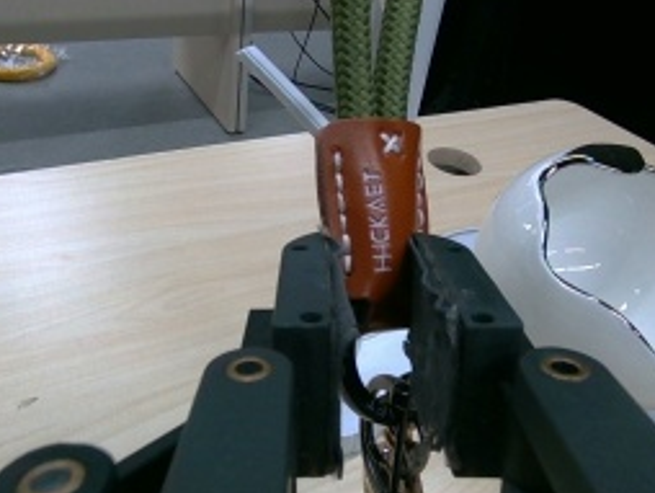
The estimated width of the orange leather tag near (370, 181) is 2.2 cm.
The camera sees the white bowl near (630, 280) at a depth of 32.6 cm.
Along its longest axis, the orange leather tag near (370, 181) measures 4.1 cm.
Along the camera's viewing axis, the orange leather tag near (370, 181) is 10.9 cm out.
